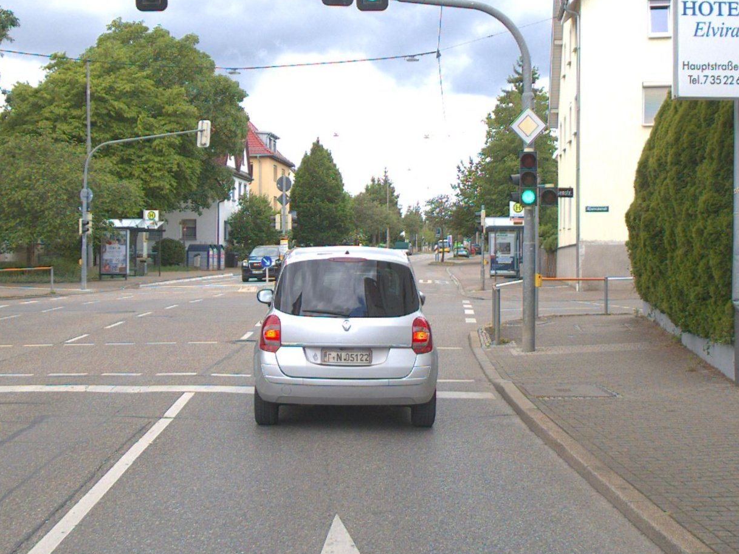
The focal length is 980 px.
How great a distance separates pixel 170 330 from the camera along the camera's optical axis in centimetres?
1910

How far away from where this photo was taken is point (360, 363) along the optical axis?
321 inches

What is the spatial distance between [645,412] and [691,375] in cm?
280

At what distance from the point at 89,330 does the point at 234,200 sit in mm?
57889

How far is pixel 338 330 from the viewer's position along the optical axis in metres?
8.18

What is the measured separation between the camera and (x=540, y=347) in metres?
15.7

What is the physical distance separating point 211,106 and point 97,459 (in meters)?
56.8

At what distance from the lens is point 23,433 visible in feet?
27.2

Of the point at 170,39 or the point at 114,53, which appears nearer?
the point at 114,53

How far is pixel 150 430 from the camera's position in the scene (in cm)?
847

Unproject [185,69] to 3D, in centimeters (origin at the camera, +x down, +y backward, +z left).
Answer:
(-1238, -6083, 1155)

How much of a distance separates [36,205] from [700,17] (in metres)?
35.9

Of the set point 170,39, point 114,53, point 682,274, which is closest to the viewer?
point 682,274

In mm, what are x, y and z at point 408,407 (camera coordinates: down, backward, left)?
(1039, -8260, -321)

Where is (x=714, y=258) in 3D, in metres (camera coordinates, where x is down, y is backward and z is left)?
(-0.20, -11.37, -3.97)

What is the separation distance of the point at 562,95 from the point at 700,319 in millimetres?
31402

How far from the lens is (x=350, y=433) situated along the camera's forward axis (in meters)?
8.45

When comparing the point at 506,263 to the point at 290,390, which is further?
the point at 506,263

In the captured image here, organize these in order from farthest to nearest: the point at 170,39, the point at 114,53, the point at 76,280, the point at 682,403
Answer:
the point at 170,39, the point at 114,53, the point at 76,280, the point at 682,403

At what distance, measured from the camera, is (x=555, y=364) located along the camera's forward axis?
44.7 feet

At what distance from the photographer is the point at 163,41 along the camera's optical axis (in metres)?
63.2

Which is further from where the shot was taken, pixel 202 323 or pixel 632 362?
pixel 202 323

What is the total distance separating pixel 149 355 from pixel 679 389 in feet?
25.2
